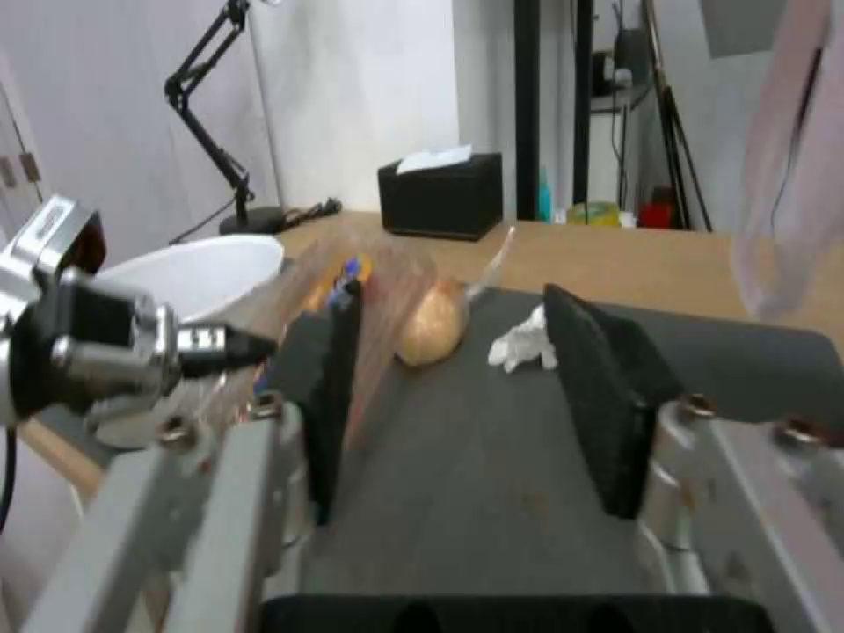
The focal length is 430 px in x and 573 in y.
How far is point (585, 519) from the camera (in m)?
0.280
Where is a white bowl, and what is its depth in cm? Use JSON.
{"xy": [203, 275], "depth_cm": 54.1}
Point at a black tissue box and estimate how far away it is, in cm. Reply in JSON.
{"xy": [455, 200], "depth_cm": 76.2}
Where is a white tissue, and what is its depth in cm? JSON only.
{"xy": [418, 161], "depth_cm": 81.7}
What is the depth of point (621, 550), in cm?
26.0
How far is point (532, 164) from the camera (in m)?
0.966
